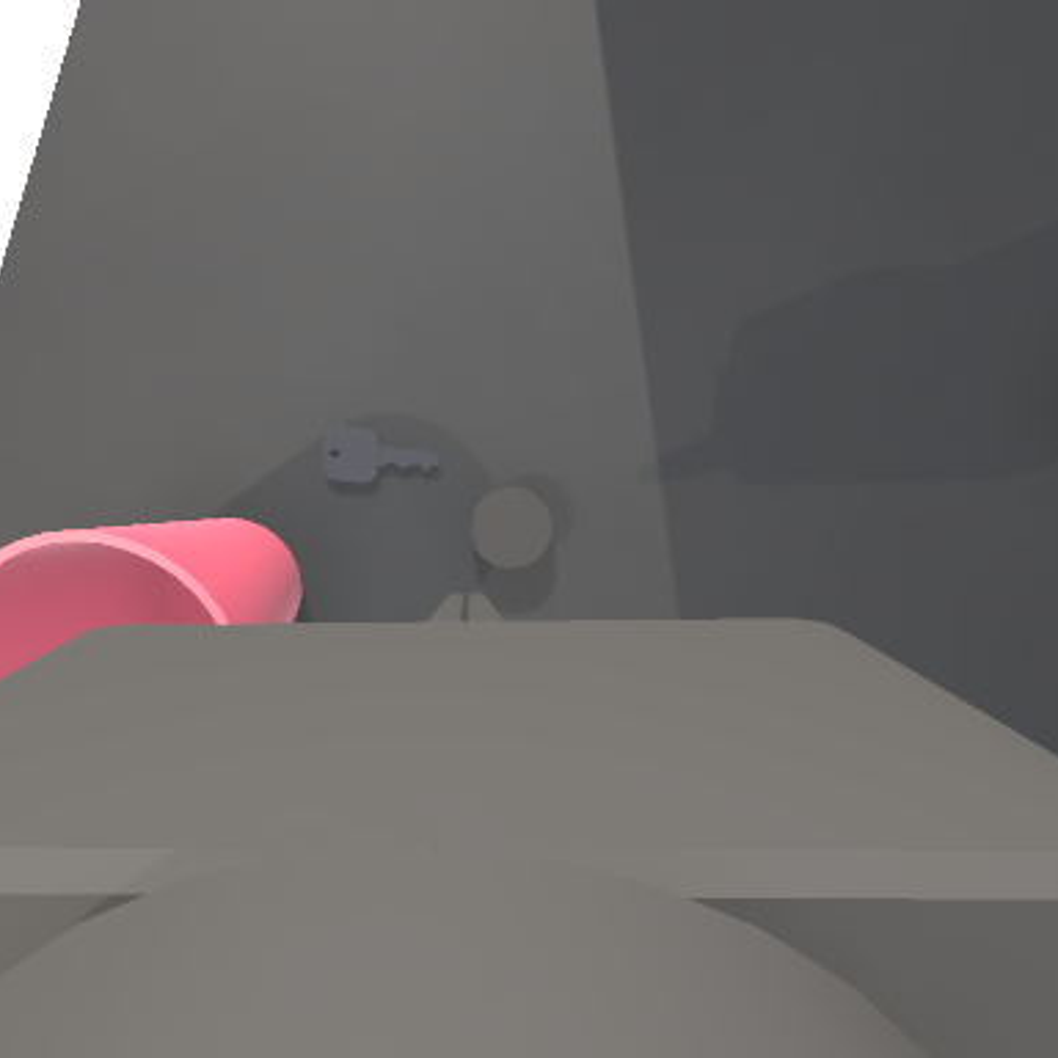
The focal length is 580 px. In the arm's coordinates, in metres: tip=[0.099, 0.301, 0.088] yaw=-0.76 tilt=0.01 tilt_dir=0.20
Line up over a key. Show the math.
Key: at (365, 455)
Spot straight below the gripper: (469, 538)
Gap right in the picture: about -0.042 m
Gap up in the picture: about 0.036 m
Picture right, in the arm's axes = (cos(yaw), sin(yaw)) = (cos(-0.76), sin(-0.76)) = (0.725, -0.689)
Picture up, in the arm's axes = (-sin(yaw), cos(yaw)) = (0.689, 0.725)
Move = gap right * picture right + gap up * picture up = -0.042 * (0.725, -0.689) + 0.036 * (0.689, 0.725) = (-0.006, 0.055) m
Target = tip + move = (0.099, 0.301) + (-0.006, 0.055) = (0.093, 0.356) m
Distance to move = sqrt((-0.006)^2 + 0.055^2) = 0.055 m
Lined up before moving (within 0.02 m)? 0.055 >= 0.02, so no
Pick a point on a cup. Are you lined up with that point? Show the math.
Cup: at (111, 588)
Spot straight below the gripper: (469, 538)
Gap right in the picture: about -0.134 m
Gap up in the picture: about -0.010 m
Picture right, in the arm's axes = (cos(yaw), sin(yaw)) = (cos(-0.76), sin(-0.76)) = (0.725, -0.689)
Picture up, in the arm's axes = (-sin(yaw), cos(yaw)) = (0.689, 0.725)
Move = gap right * picture right + gap up * picture up = -0.134 * (0.725, -0.689) + (-0.010) * (0.689, 0.725) = (-0.104, 0.085) m
Target = tip + move = (0.099, 0.301) + (-0.104, 0.085) = (-0.005, 0.386) m
Distance to move = sqrt((-0.104)^2 + 0.085^2) = 0.134 m
Lined up (within 0.02 m)? 0.134 >= 0.02, so no
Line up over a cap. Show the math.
Cap: at (511, 524)
Spot straight below the gripper: (469, 538)
Gap right in the picture: about 0.017 m
Gap up in the picture: about 0.008 m
Picture right, in the arm's axes = (cos(yaw), sin(yaw)) = (cos(-0.76), sin(-0.76)) = (0.725, -0.689)
Picture up, in the arm's axes = (-sin(yaw), cos(yaw)) = (0.689, 0.725)
Move = gap right * picture right + gap up * picture up = 0.017 * (0.725, -0.689) + 0.008 * (0.689, 0.725) = (0.018, -0.006) m
Target = tip + move = (0.099, 0.301) + (0.018, -0.006) = (0.117, 0.295) m
Distance to move = sqrt(0.018^2 + (-0.006)^2) = 0.019 m
Lined up before moving (within 0.02 m)? 0.019 < 0.02, so yes
